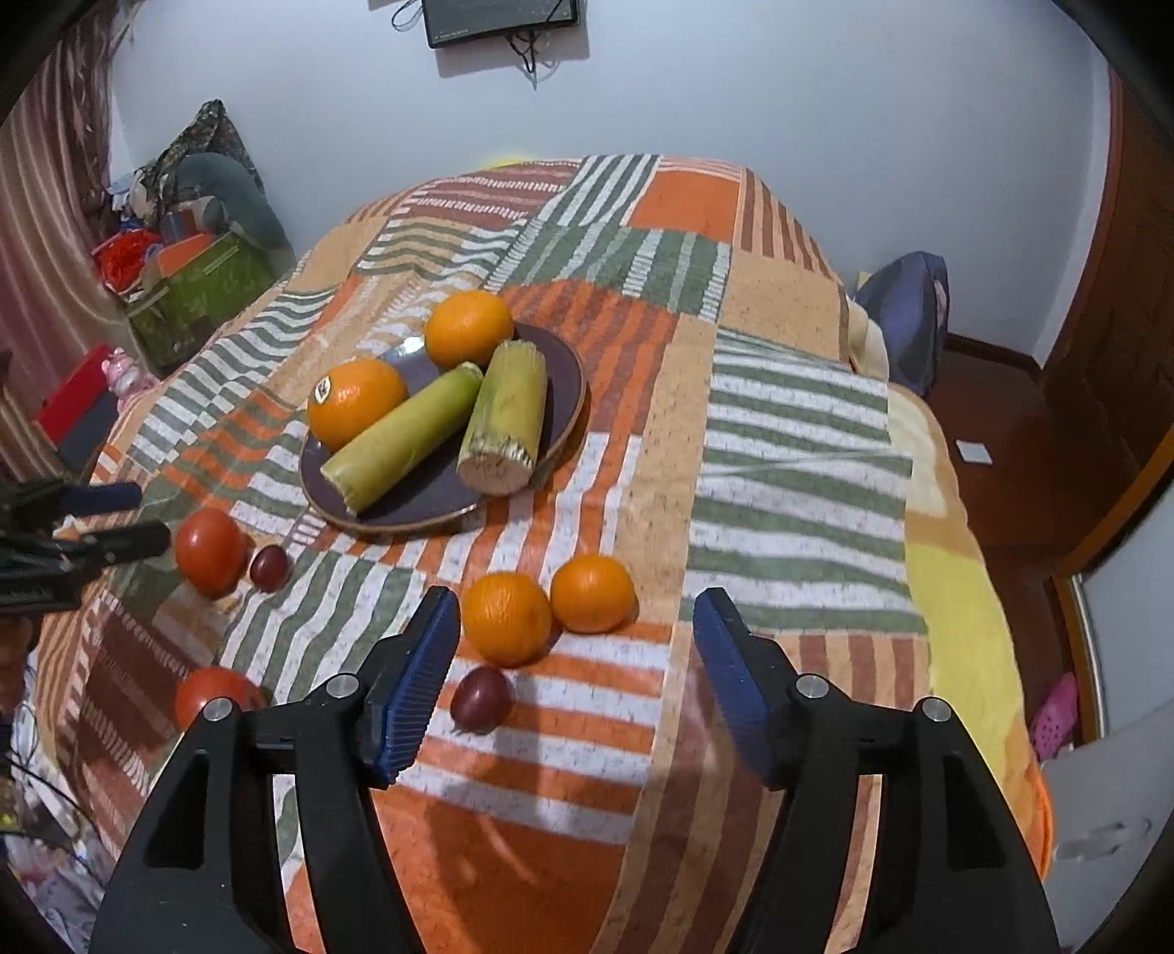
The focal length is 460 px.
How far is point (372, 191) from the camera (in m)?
1.11
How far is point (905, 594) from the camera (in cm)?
18.0
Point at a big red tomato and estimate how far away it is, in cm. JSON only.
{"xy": [230, 680], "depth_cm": 13.9}
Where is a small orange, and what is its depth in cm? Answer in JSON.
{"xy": [507, 617], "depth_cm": 16.4}
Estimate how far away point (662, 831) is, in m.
0.12
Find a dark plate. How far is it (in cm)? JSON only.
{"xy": [430, 498], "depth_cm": 22.9}
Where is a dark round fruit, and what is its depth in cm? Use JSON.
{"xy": [483, 700], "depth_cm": 15.2}
